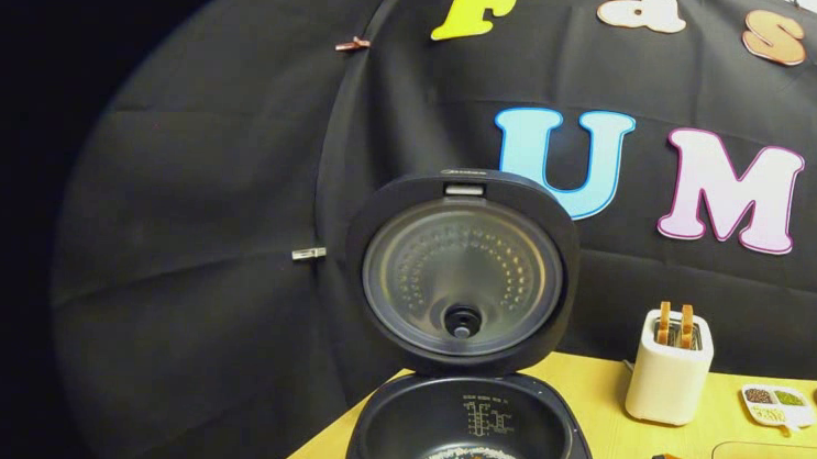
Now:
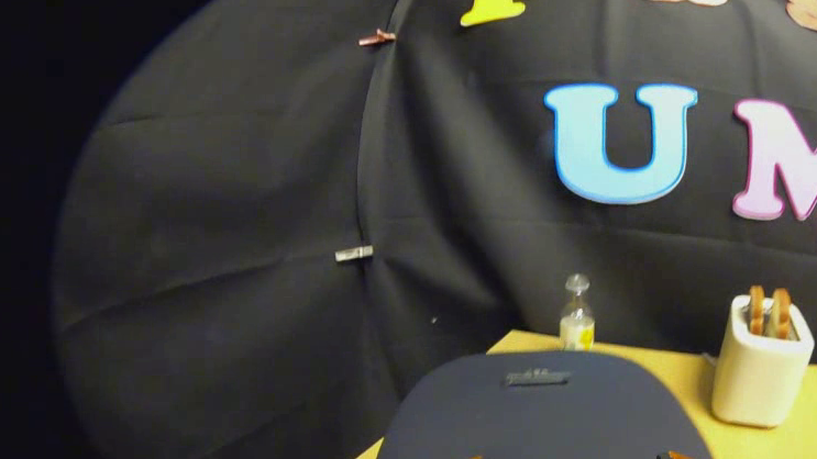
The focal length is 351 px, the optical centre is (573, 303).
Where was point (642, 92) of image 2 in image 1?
[585, 118]
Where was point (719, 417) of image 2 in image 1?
[631, 415]
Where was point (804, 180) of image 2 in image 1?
[727, 205]
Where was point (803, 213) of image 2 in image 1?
[723, 235]
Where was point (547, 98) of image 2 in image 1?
[498, 118]
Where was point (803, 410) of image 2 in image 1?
[710, 412]
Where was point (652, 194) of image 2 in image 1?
[582, 214]
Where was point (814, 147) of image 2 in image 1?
[740, 175]
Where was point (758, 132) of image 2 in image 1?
[687, 159]
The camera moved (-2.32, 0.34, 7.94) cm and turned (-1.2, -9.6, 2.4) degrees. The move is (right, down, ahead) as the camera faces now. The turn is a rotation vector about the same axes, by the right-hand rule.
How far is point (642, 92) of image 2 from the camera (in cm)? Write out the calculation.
Same point in image 1: (585, 118)
Lens distortion: too large to triangulate
Estimated depth ≈ 62.7 cm
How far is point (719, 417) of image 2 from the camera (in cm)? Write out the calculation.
Same point in image 1: (631, 415)
Lens distortion: too large to triangulate
Estimated depth ≈ 49.2 cm
